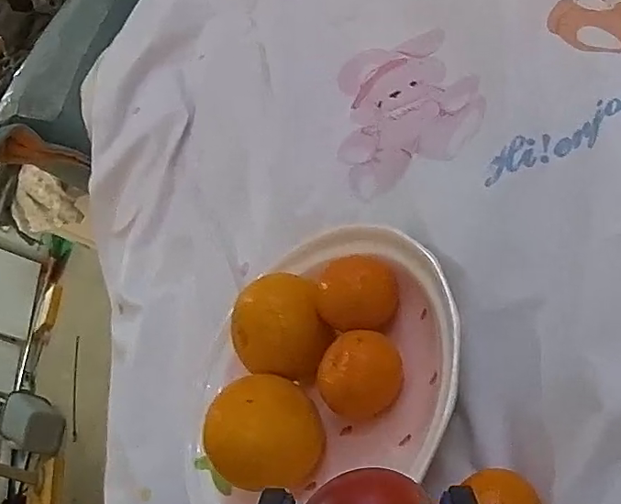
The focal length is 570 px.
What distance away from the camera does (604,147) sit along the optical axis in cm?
24.1

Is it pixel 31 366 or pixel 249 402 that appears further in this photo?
pixel 31 366

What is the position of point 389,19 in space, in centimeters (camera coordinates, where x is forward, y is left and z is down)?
(42.8, -5.8, -19.0)

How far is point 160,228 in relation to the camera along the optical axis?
0.496 m

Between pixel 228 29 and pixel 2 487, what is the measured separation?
6.960 feet

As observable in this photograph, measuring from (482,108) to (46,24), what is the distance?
824mm

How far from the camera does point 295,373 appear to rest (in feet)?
0.996

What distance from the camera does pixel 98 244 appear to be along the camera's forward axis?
1.909 ft

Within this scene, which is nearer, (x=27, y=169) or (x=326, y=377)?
(x=326, y=377)

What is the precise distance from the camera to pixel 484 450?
226 mm

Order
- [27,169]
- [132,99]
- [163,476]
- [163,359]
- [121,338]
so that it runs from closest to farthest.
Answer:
[163,476] → [163,359] → [121,338] → [132,99] → [27,169]

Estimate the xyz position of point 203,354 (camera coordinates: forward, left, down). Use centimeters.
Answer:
(39.0, 7.6, 7.0)

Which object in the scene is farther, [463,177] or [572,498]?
[463,177]

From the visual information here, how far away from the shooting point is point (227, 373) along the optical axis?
0.360 meters

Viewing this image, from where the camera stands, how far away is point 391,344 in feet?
0.902

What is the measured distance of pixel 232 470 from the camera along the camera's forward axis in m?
0.270

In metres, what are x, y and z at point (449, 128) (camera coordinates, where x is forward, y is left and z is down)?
(0.324, -0.080, -0.075)

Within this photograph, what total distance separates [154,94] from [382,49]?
310 millimetres

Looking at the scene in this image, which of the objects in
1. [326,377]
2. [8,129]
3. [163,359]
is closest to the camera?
[326,377]

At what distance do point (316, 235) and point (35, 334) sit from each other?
8.035 feet

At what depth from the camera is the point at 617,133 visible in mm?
239

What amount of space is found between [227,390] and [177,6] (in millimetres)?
579

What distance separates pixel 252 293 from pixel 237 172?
178 millimetres
